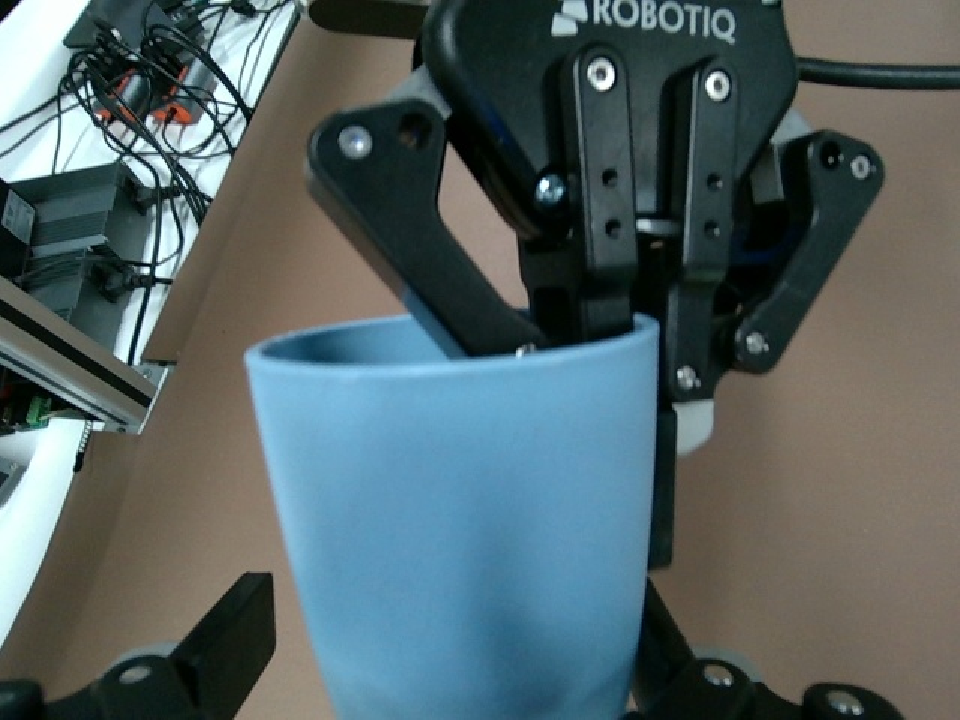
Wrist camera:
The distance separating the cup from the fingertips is 3 inches.
